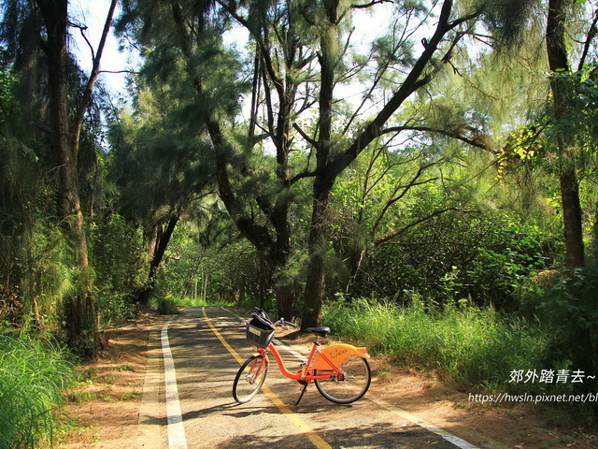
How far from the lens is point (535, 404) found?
543 cm

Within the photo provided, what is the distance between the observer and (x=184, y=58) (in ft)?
41.0

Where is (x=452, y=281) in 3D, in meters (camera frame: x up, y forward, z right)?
(-1.60, 13.71, 4.36)

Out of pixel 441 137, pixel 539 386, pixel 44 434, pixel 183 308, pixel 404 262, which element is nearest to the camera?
pixel 44 434

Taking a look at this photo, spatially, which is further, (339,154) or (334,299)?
(334,299)

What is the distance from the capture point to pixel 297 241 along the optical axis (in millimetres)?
15742

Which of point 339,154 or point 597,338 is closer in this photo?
point 597,338

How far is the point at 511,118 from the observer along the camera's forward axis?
9.81m

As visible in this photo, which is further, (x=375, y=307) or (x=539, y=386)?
(x=375, y=307)

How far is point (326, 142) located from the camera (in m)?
12.0

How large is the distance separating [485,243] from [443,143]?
370cm

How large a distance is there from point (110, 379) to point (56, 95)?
5159mm

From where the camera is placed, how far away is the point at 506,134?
10441mm

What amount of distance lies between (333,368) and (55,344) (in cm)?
494

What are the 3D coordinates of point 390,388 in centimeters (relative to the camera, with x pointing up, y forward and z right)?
(-237, 696, 131)

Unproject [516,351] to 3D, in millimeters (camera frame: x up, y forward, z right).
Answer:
(-1695, 6474, 2908)

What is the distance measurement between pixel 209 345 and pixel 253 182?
4.43m

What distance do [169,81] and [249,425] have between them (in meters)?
9.89

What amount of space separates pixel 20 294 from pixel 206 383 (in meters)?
3.16

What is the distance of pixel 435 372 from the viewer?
724 cm

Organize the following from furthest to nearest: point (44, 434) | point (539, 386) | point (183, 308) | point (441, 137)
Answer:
point (183, 308), point (441, 137), point (539, 386), point (44, 434)

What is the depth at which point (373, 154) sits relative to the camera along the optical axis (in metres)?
13.9

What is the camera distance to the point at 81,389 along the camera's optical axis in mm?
6814
